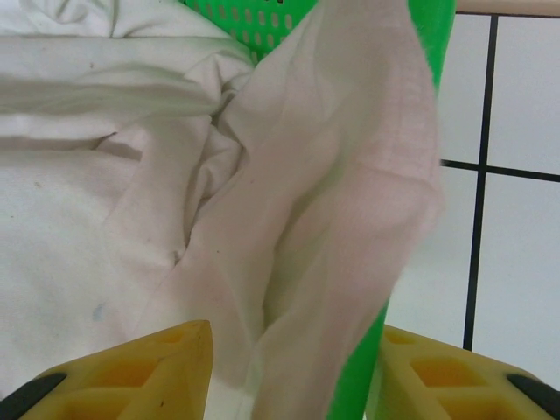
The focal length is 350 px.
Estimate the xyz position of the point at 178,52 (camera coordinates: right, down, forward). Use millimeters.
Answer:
(-50, -80, 172)

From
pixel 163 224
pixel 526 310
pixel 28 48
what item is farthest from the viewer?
pixel 28 48

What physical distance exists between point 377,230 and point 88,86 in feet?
0.550

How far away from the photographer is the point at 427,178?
0.070m

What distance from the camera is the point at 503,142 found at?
0.178 m

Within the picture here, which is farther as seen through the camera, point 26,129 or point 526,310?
point 526,310

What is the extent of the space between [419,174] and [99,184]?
10.4cm

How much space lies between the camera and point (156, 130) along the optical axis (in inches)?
4.97

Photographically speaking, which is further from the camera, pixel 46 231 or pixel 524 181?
pixel 524 181

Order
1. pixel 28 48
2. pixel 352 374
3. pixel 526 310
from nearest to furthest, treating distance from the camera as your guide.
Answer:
pixel 352 374, pixel 526 310, pixel 28 48

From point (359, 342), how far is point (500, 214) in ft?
0.457

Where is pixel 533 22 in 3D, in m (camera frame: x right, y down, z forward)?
(0.144, -0.107, 0.194)

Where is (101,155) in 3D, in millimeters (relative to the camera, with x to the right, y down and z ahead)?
(-63, -20, 122)

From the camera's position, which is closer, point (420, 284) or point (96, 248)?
point (96, 248)

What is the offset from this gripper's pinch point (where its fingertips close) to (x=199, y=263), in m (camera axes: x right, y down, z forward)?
(-0.028, -0.017, 0.023)

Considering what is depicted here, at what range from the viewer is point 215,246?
0.115 m

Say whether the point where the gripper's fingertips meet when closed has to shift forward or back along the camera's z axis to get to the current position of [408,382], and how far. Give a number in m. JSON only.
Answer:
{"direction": "back", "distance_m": 0.032}

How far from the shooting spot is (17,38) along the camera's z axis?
6.94 inches

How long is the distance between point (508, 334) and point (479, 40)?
0.160 metres

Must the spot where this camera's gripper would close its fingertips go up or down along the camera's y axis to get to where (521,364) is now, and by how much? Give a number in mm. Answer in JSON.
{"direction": "down", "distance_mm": 33}

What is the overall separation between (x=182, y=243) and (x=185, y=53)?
10.3cm

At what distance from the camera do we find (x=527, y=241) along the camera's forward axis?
16.4 cm

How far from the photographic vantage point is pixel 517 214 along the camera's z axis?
168 millimetres

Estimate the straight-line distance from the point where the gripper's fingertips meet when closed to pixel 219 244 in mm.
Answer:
38

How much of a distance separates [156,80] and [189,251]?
0.096m

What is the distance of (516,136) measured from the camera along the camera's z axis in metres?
0.178

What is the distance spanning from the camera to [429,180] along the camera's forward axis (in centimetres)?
7.0
